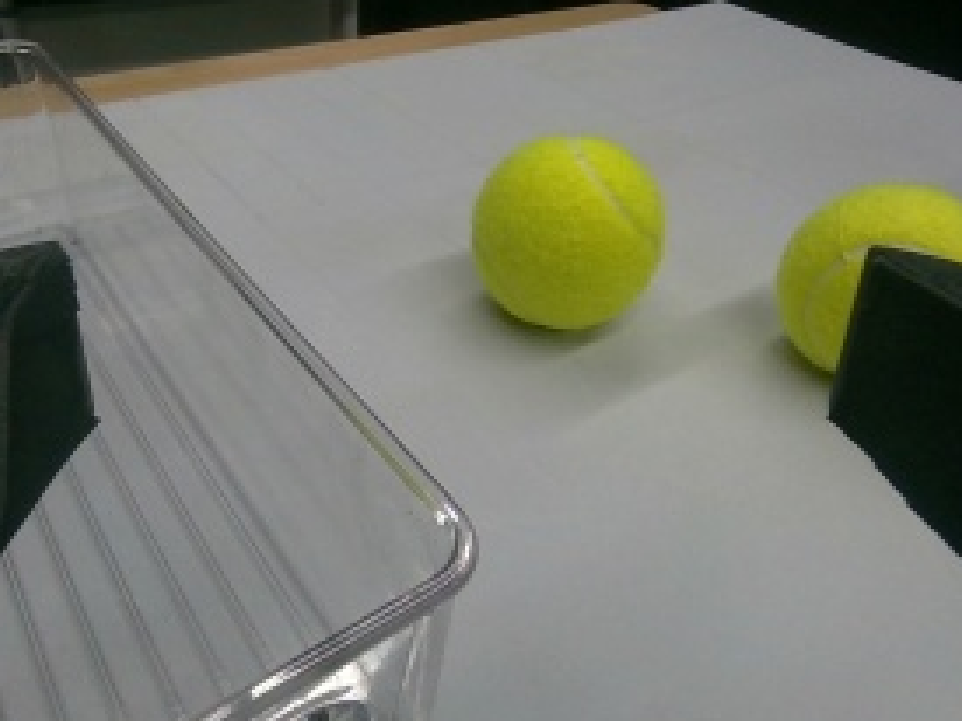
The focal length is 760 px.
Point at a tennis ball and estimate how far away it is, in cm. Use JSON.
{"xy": [568, 211], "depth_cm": 23.7}
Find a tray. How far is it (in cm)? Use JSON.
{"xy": [211, 600], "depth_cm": 17.8}
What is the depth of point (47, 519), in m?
0.192
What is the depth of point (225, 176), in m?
0.350
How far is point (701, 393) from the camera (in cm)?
25.2
